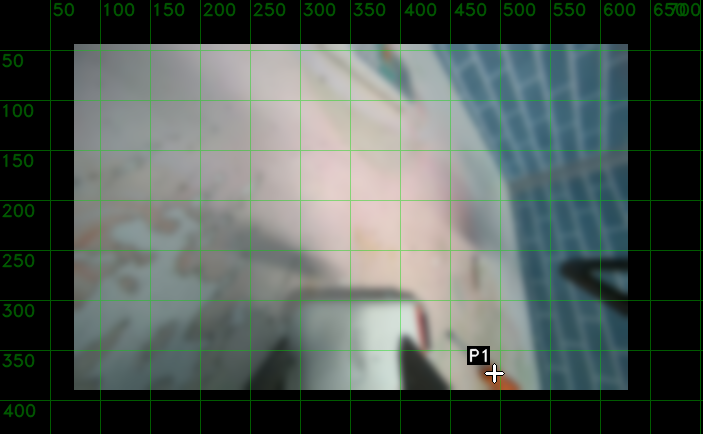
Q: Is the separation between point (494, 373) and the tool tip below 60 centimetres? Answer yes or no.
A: Yes.
